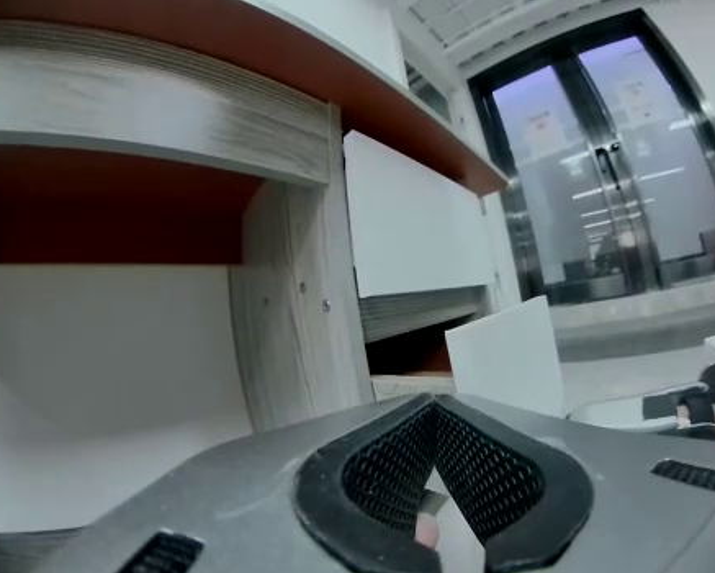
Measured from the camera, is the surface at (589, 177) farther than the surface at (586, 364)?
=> yes
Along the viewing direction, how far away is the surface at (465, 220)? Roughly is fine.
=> 247 mm
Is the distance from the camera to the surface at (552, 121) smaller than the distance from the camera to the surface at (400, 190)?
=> no
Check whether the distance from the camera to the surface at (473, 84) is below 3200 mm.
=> yes
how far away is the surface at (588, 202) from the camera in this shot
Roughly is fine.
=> 1222 mm
